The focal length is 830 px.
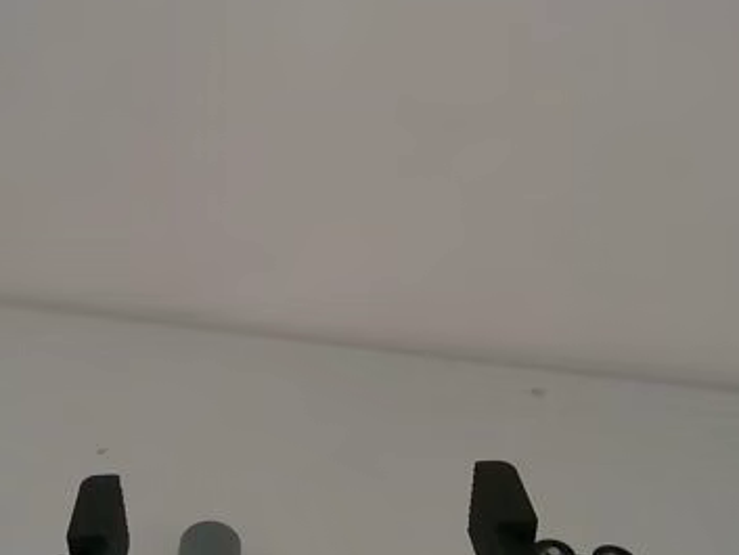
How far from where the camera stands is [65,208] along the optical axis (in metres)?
0.578

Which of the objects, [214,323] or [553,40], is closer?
[553,40]

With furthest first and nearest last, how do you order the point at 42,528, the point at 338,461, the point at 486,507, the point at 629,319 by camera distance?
1. the point at 629,319
2. the point at 338,461
3. the point at 42,528
4. the point at 486,507

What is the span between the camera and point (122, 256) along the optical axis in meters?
0.592

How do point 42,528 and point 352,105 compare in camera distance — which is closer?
point 42,528

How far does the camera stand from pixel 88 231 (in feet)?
1.922

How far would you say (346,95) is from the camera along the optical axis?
1.722ft

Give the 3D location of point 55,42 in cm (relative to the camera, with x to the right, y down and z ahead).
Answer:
(-20.4, -15.3, 52.3)

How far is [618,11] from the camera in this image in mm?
492

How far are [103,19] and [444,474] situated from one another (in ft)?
1.144

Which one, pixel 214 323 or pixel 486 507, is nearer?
pixel 486 507

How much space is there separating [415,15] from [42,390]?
1.042ft

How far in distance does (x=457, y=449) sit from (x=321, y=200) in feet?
0.621

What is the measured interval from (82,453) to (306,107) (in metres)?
0.254

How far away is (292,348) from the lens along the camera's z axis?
558 millimetres

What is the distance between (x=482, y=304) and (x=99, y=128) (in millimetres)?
290

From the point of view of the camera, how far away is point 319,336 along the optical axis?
602 millimetres

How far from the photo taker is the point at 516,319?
0.589m

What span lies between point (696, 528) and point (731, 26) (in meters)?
0.278

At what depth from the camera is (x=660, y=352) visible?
1.945 feet

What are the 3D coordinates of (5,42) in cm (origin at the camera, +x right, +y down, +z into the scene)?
(-24.0, -15.5, 52.5)

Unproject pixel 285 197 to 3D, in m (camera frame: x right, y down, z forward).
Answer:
(-0.058, -0.054, 0.561)

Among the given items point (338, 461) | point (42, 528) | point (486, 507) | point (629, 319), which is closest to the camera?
point (486, 507)
